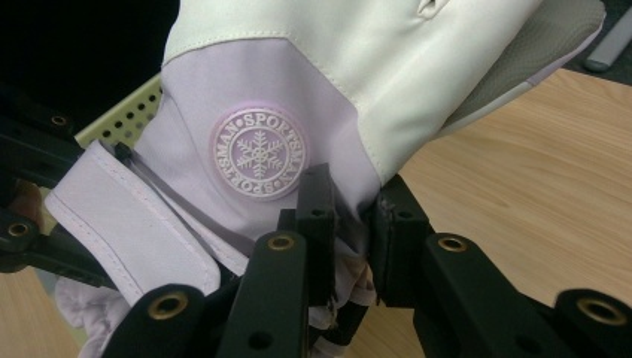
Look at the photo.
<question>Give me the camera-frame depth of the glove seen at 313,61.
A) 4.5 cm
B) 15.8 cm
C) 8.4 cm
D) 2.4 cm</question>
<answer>C</answer>
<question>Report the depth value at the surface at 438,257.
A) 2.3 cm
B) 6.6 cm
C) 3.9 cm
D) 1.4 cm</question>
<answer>B</answer>
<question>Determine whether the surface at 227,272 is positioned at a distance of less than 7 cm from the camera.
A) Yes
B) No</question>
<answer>B</answer>
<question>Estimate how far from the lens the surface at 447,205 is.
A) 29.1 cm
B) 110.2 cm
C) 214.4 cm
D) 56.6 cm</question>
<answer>A</answer>
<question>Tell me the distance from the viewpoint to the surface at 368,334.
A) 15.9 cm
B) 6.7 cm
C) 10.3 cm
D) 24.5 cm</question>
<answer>D</answer>
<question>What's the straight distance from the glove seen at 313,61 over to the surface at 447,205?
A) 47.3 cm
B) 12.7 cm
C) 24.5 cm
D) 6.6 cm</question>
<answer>C</answer>
